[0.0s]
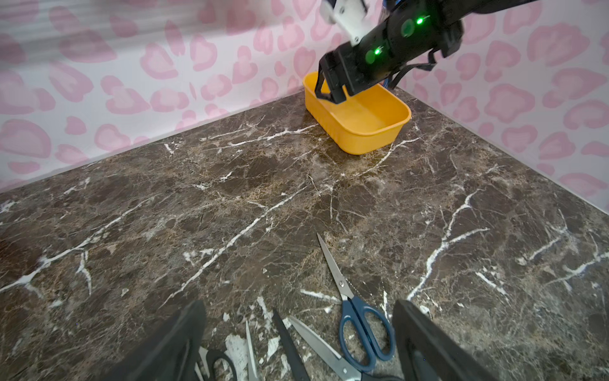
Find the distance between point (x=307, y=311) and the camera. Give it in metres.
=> 0.280
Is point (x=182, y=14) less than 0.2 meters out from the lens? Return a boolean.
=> False
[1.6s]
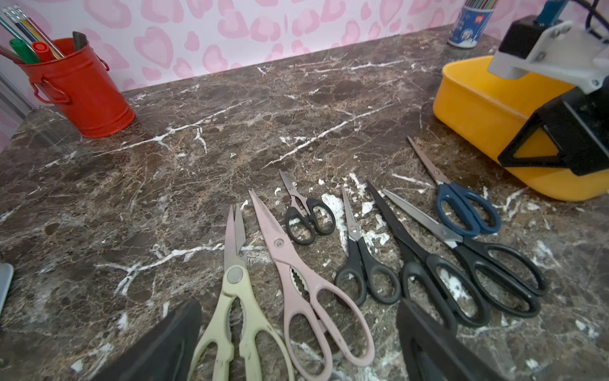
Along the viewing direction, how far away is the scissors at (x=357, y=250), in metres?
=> 0.230
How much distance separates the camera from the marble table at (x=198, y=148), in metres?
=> 0.345
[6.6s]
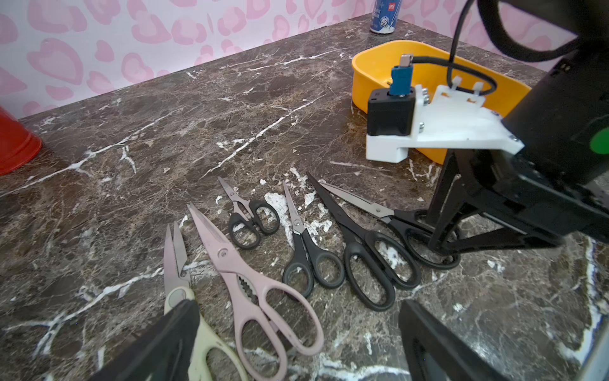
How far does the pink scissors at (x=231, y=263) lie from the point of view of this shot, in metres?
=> 0.220
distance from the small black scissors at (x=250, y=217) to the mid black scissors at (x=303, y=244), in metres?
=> 0.074
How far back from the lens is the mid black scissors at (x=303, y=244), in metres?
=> 0.233
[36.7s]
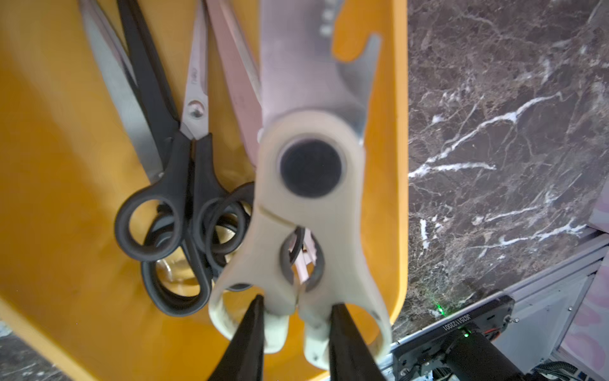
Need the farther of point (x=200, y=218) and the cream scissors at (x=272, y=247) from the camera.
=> point (x=200, y=218)
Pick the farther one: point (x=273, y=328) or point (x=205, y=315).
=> point (x=205, y=315)
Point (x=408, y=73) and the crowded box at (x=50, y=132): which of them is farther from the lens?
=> point (x=408, y=73)
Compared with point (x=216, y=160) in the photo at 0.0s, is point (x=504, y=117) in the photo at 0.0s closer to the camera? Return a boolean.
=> False
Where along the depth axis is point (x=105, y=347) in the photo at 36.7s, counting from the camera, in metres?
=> 0.102
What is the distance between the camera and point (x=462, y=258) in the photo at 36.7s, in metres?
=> 0.252
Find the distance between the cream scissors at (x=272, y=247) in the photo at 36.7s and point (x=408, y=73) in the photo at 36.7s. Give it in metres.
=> 0.154
